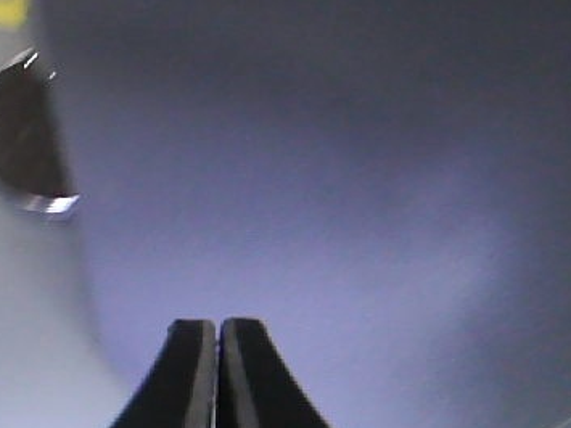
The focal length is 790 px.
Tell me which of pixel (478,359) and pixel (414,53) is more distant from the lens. pixel (478,359)
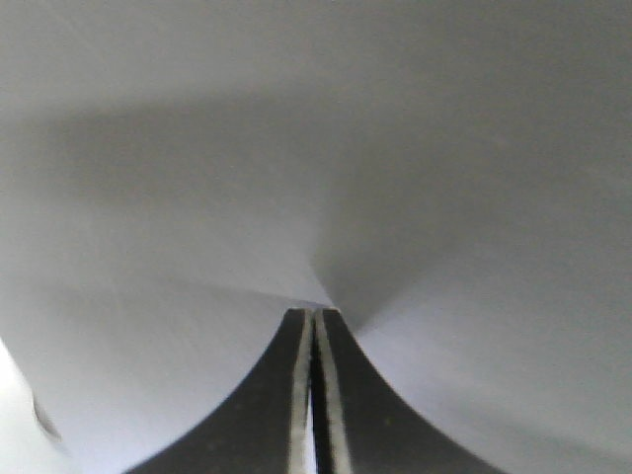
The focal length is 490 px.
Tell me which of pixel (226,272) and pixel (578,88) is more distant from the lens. pixel (226,272)
